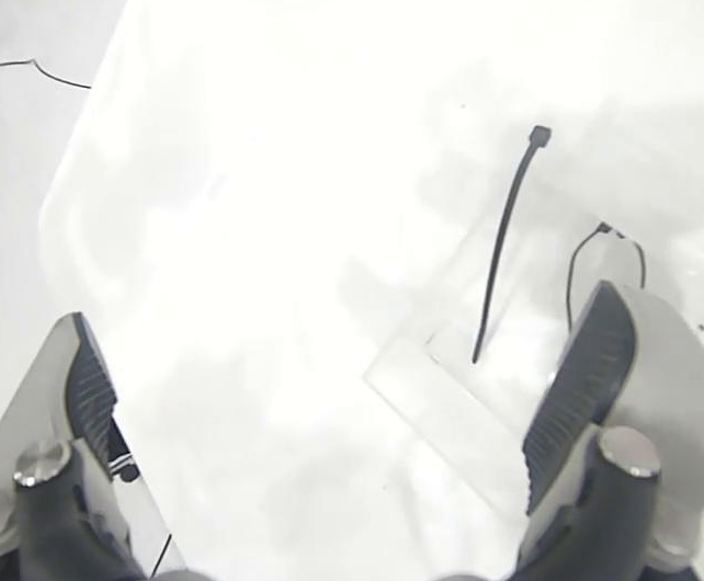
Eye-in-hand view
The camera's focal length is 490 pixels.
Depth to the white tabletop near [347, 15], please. 0.202 meters
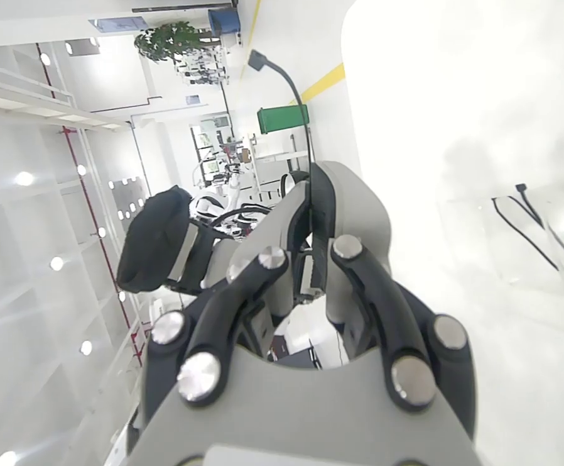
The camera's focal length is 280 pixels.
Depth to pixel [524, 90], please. 0.171 meters
